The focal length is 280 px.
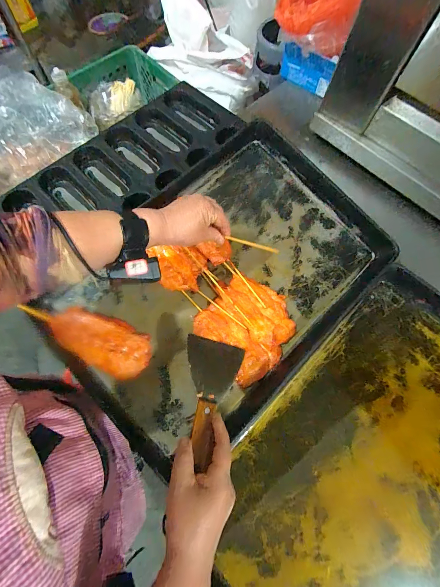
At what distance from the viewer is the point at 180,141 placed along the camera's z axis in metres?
0.70

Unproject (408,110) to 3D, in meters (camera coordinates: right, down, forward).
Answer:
(0.383, -0.381, 0.606)

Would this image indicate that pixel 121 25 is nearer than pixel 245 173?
No

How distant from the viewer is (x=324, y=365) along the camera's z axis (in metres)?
0.54

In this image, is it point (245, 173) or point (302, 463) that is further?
point (245, 173)

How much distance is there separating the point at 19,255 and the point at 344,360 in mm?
546

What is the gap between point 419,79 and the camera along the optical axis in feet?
1.85

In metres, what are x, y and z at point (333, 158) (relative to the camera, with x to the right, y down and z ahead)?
(0.293, -0.360, 0.761)

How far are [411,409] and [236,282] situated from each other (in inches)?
14.81

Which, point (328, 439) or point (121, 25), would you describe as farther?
point (121, 25)

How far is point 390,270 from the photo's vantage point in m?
0.59

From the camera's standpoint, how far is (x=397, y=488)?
1.564ft

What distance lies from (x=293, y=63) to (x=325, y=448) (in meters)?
0.97

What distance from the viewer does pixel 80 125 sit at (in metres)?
0.74

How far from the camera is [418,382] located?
0.53m

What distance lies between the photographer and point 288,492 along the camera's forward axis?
0.47 meters

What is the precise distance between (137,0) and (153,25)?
20.9 cm

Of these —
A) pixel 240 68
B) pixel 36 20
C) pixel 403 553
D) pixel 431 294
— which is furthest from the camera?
pixel 36 20

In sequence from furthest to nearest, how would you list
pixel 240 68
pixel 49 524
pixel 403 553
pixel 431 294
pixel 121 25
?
pixel 121 25, pixel 240 68, pixel 431 294, pixel 403 553, pixel 49 524

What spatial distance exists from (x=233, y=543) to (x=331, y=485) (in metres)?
0.18

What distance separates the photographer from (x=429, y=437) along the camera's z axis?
1.662 ft

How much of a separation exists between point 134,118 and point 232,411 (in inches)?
29.57

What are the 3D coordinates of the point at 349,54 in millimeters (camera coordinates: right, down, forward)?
(272, -513, 615)
